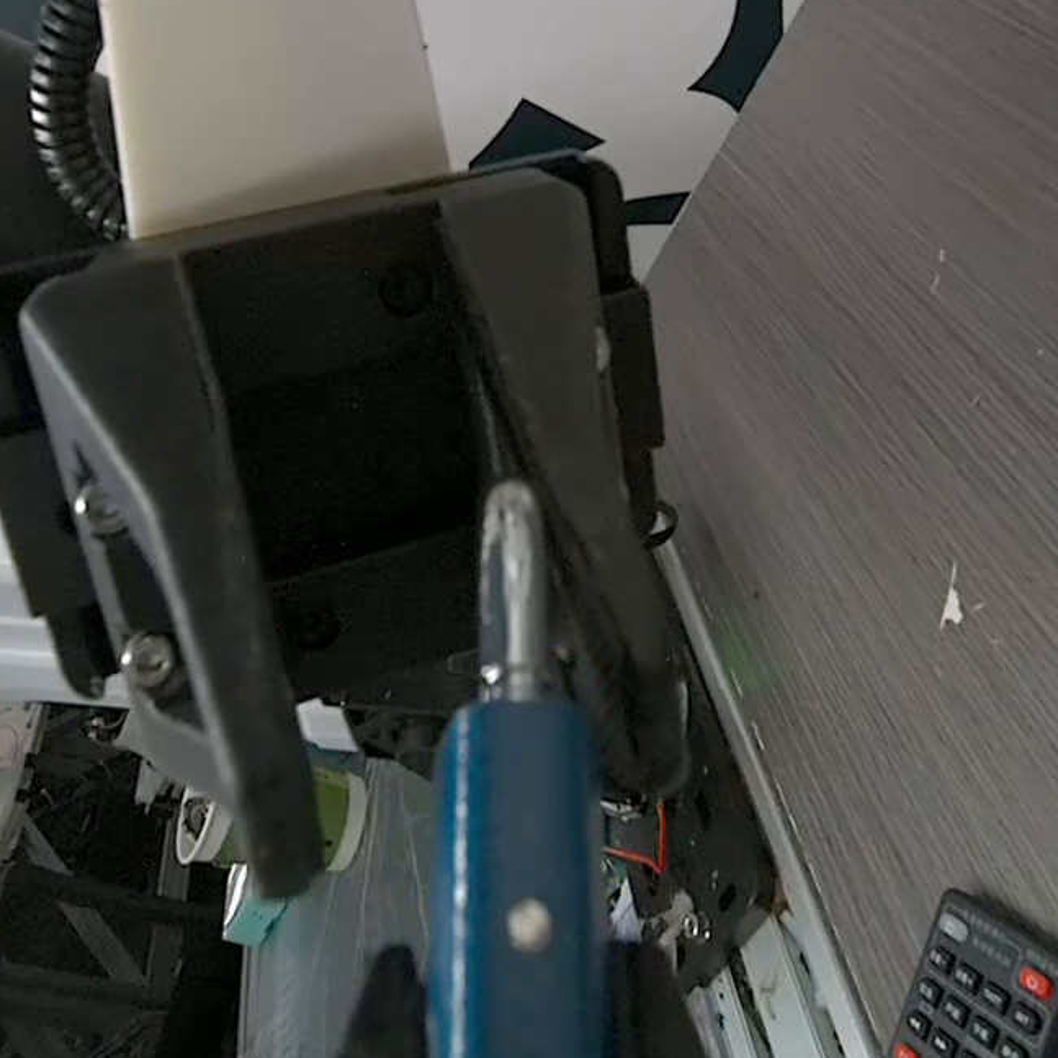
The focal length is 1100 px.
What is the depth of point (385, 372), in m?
0.161
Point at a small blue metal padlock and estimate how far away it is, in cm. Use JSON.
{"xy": [519, 1011], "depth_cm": 7.1}
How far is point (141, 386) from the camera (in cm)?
12.4
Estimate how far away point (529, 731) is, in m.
0.083
